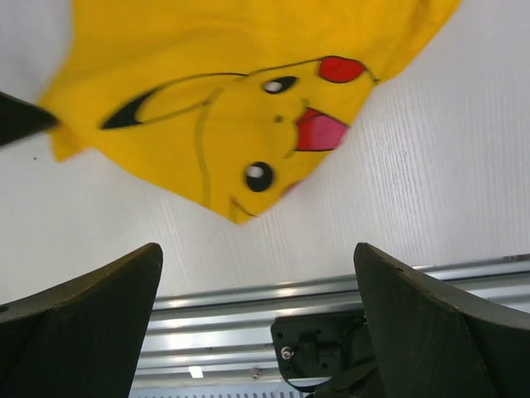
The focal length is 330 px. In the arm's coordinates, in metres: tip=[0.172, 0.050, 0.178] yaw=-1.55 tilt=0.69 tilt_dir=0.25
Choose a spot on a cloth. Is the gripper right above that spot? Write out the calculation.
Cloth: at (219, 101)
Where the gripper would land: (290, 188)
Error right in the image ≈ -0.066 m
Error up in the image ≈ 0.080 m
Image right, in the arm's axes = (cos(yaw), sin(yaw)) = (cos(-1.55), sin(-1.55)) = (0.021, -1.000)
Image up, in the arm's axes = (-sin(yaw), cos(yaw)) = (1.000, 0.021)
Move = error right × image right + error up × image up = -0.066 × (0.021, -1.000) + 0.080 × (1.000, 0.021) = (0.079, 0.068) m
New position = tip + move = (0.172, 0.050) + (0.079, 0.068) = (0.251, 0.118) m
Length of the move = √(0.079² + 0.068²) = 0.104 m
Lined up (within 0.02 m)? 0.104 ≥ 0.02, so no
